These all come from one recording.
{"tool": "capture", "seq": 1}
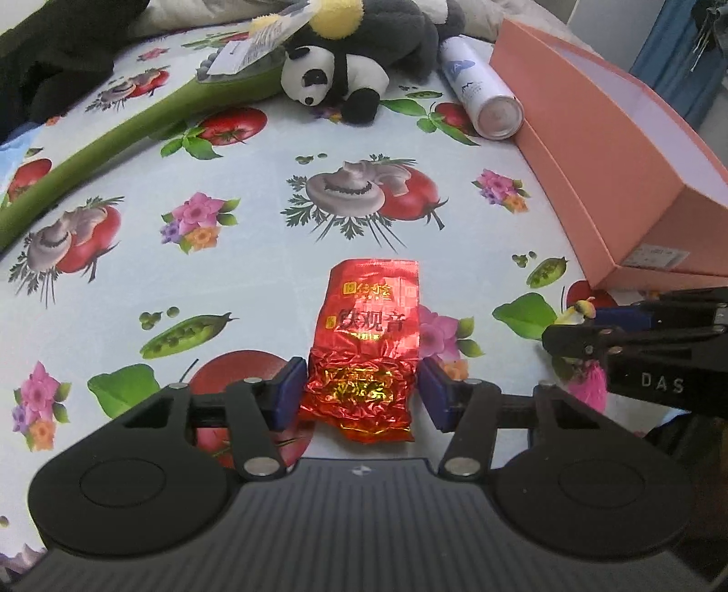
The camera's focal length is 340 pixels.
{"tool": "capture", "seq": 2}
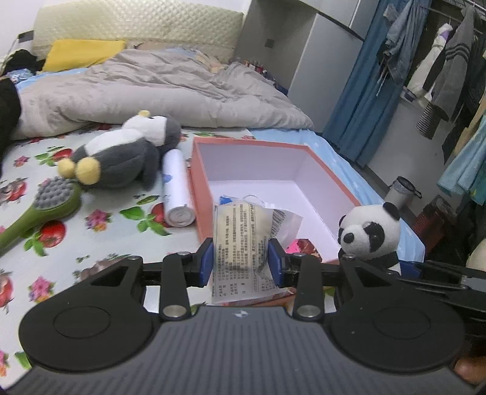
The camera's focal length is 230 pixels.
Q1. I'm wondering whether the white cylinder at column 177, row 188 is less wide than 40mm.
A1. No.

